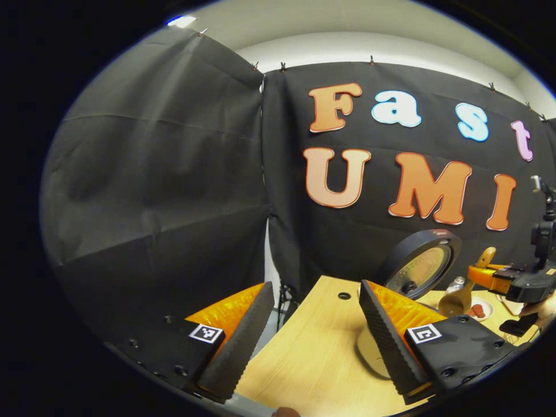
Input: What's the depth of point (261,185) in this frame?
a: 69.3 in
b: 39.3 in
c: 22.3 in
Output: b
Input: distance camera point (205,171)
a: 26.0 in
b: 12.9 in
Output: a
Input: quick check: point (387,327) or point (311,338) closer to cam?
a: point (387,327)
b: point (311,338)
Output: a
